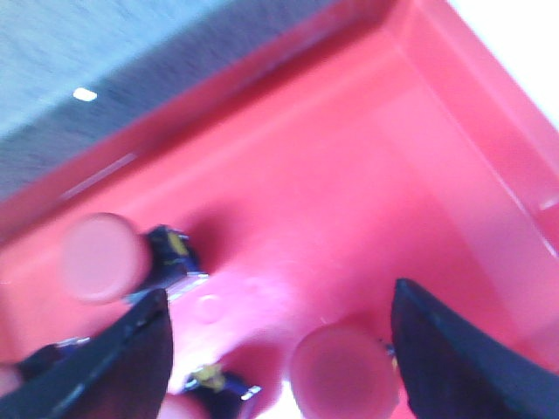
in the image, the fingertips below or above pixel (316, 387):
above
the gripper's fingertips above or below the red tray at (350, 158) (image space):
below
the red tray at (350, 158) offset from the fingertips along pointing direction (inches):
5.3
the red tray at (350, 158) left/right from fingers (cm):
right: 4.0
